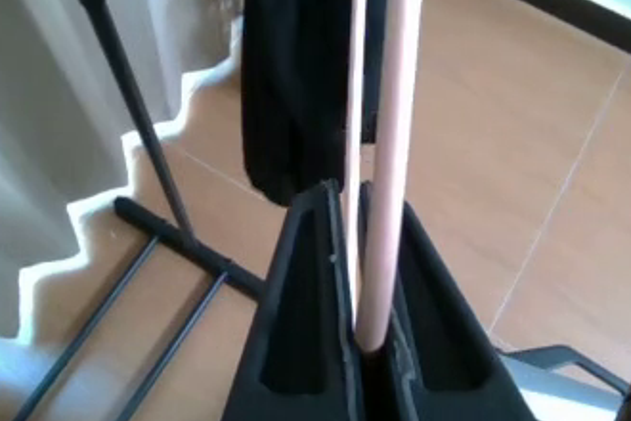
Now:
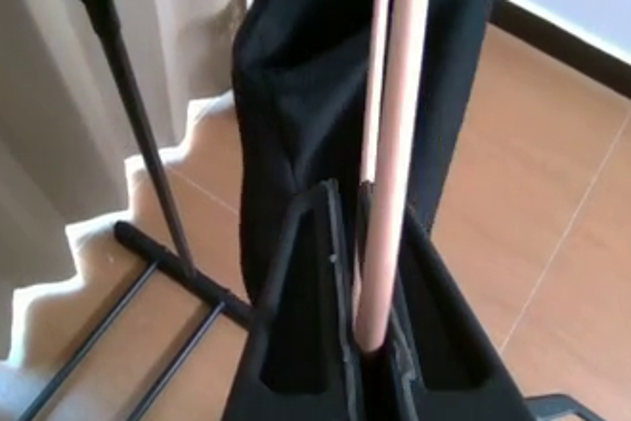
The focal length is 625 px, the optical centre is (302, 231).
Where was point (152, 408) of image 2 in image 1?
[160, 379]
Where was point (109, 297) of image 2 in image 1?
[113, 272]
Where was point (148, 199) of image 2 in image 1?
[146, 174]
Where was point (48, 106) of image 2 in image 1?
[40, 83]
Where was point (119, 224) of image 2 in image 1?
[119, 200]
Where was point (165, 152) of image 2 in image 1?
[161, 126]
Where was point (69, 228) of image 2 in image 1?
[71, 206]
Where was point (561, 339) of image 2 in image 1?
[561, 294]
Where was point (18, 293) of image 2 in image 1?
[23, 272]
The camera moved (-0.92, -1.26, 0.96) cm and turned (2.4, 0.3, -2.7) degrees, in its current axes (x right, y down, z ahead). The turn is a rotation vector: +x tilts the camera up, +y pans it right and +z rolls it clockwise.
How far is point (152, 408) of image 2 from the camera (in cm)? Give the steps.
In image 1: (160, 379)
Lens distortion: small
With the camera's turn undone = (160, 379) rotated by (-2.4, -0.3, 2.7) degrees = (147, 400)
Parallax in y = 400 − 408 = -8 px, too small to triangulate
Estimated depth ≈ 113.9 cm
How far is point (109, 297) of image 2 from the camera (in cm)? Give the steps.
In image 1: (113, 272)
Lens distortion: small
With the camera's turn undone = (113, 272) rotated by (-2.4, -0.3, 2.7) degrees = (106, 289)
Parallax in y = 289 − 297 = -8 px, too small to triangulate
Estimated depth ≈ 122.6 cm
